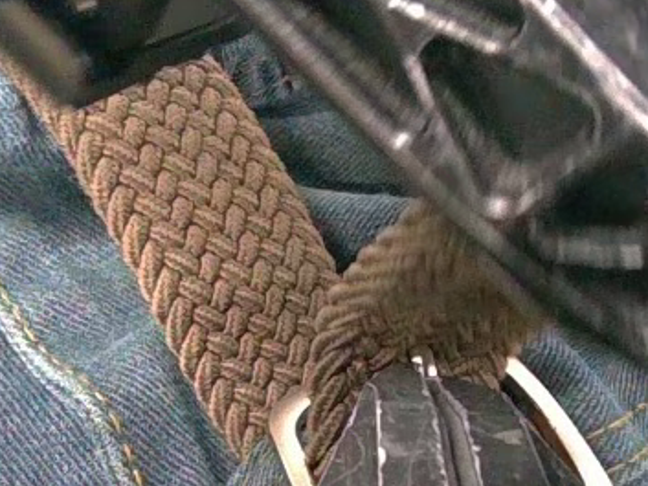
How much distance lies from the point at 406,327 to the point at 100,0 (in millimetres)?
53

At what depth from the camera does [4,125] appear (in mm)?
133

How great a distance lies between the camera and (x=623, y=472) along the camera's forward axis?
0.114 m

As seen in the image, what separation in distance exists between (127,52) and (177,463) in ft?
0.201

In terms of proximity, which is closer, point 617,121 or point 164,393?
point 617,121

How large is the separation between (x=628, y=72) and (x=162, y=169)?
77mm

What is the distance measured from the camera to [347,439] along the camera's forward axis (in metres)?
0.075

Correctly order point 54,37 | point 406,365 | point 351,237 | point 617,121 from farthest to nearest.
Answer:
point 351,237 → point 406,365 → point 54,37 → point 617,121

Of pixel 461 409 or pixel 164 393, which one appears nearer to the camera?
pixel 461 409

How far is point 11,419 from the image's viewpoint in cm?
11.0

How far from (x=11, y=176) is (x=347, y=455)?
9.0cm

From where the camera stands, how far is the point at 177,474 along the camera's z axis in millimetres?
106

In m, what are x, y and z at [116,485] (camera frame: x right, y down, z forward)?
(-0.030, 0.036, 0.105)

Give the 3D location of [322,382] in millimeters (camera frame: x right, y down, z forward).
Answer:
(0, 20, 100)

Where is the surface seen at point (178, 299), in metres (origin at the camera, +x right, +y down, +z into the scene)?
(-0.021, 0.009, 0.108)

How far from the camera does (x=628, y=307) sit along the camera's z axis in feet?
0.183

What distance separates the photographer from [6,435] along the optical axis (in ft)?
0.357

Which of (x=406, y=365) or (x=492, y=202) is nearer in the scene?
(x=492, y=202)

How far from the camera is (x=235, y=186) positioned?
0.114 m

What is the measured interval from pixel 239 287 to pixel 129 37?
4.4 cm

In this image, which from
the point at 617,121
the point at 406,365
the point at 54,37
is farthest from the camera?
the point at 406,365

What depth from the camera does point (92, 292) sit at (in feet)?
0.410
